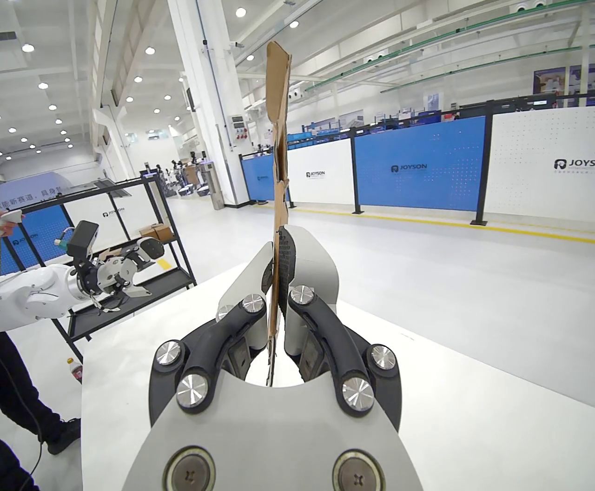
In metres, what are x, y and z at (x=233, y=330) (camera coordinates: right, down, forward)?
(-0.016, 0.031, 0.078)

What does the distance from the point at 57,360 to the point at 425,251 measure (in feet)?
9.890

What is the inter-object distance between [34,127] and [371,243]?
7.020 metres

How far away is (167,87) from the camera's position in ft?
16.092

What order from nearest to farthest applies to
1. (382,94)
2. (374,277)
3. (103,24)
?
(374,277)
(103,24)
(382,94)

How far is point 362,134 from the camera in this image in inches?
107.25

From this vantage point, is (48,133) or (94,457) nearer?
(94,457)

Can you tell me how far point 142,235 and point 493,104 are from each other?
9.921ft

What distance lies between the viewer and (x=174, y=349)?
0.075 meters

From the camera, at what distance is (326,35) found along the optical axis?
3975mm

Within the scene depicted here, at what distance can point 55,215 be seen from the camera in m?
3.424

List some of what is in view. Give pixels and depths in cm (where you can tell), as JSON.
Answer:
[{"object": "small bottle", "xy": [76, 370]}, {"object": "black shelf rack", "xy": [172, 280], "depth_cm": 158.9}]

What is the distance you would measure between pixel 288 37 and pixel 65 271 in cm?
573.8

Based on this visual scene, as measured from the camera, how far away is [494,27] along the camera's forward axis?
280.6cm

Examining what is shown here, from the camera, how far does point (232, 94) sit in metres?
3.855

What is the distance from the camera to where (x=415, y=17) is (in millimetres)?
3355

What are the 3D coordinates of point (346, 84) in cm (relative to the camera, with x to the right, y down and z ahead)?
(142.4, -333.5, 453.4)

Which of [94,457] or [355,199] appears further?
[355,199]
